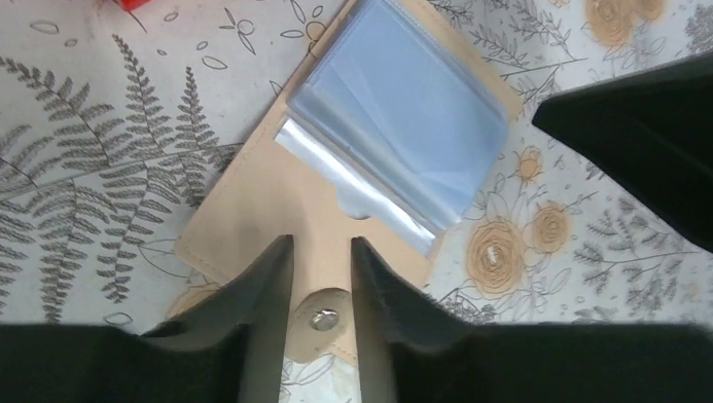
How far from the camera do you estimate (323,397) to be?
19.7 cm

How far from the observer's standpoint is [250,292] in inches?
3.65

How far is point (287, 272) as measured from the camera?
123 millimetres

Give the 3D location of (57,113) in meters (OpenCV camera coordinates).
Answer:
(-0.108, -0.032, 0.151)

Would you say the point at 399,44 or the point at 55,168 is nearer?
the point at 55,168

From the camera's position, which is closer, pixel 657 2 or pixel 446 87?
pixel 446 87

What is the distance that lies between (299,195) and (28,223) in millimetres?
101

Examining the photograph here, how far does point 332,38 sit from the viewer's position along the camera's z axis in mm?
192

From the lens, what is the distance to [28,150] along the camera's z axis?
14.7 centimetres

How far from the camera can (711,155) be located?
159 mm

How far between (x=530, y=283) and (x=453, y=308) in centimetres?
5.3

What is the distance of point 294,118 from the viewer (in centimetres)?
18.7

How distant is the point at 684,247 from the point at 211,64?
32.4 centimetres

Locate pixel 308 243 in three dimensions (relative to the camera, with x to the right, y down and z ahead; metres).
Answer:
(-0.021, 0.018, 0.193)

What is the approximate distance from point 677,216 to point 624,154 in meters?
0.029

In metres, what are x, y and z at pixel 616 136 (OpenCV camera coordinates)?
(0.101, -0.025, 0.176)

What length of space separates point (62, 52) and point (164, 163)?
2.08 inches

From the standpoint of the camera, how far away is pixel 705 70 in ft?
0.491

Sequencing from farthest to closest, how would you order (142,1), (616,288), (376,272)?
(616,288) → (142,1) → (376,272)

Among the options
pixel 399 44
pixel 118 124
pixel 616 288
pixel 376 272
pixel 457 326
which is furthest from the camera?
pixel 616 288

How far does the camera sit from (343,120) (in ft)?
0.641

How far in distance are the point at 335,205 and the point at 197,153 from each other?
64 millimetres
